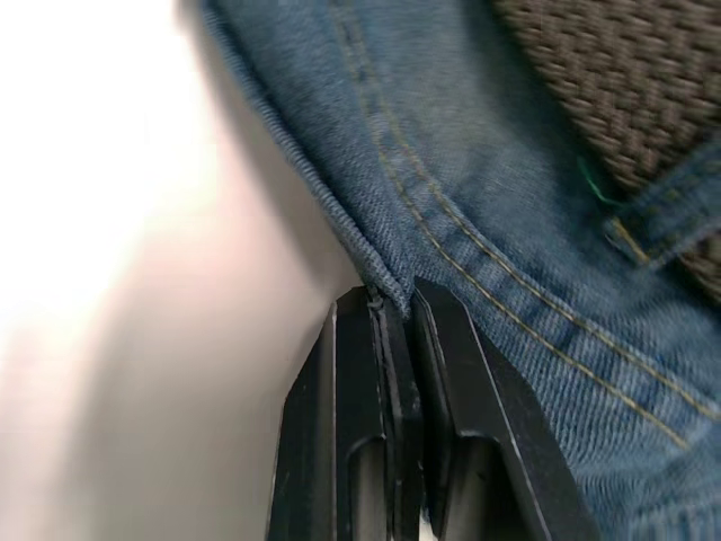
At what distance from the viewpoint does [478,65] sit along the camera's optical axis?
0.382 ft

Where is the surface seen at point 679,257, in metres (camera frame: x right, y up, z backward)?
(0.067, 0.000, -0.091)

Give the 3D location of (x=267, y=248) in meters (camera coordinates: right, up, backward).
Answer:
(-0.020, 0.003, -0.097)

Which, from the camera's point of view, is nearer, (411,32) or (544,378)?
(544,378)

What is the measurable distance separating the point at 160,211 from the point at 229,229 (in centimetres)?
1.7

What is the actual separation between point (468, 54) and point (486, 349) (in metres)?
0.084

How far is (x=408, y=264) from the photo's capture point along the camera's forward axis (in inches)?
3.51

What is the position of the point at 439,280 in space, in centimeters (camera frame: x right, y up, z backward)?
(1.7, -0.4, -9.3)

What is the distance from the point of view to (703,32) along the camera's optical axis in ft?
0.288

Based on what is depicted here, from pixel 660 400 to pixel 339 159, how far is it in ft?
0.256

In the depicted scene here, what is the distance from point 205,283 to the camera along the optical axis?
3.80 inches

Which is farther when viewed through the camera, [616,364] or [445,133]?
[445,133]

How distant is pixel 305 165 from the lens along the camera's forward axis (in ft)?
0.305

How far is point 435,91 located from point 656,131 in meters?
0.051

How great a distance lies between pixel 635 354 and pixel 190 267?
94 mm

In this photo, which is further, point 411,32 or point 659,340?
point 411,32

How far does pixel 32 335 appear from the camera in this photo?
0.297ft

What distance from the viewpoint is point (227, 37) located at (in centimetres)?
10.4

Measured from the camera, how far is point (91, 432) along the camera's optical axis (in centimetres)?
8.7

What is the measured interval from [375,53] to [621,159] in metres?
0.063

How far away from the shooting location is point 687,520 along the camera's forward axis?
0.081m
